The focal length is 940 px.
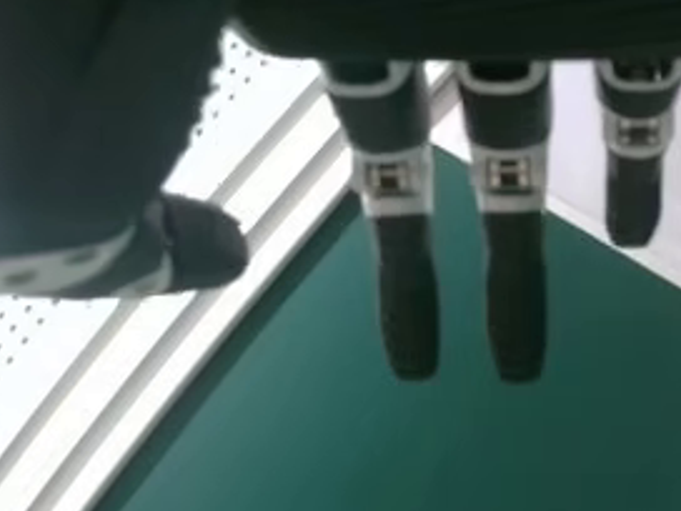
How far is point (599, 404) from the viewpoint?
64.2 centimetres

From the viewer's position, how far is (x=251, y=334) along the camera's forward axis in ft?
2.48

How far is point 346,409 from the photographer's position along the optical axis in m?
0.70

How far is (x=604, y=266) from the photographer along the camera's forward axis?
0.69 meters

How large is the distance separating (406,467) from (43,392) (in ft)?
1.04

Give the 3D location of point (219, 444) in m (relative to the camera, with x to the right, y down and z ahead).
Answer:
(-0.097, 0.144, 0.725)

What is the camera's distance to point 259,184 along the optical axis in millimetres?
808

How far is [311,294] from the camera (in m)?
0.76

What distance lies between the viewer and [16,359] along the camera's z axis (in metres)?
0.84

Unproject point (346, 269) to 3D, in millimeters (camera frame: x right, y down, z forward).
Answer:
(3, 11, 755)

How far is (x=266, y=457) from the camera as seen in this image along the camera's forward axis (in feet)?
2.32

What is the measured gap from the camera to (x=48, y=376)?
2.580 feet

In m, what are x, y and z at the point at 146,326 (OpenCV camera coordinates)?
(-0.162, 0.057, 0.781)
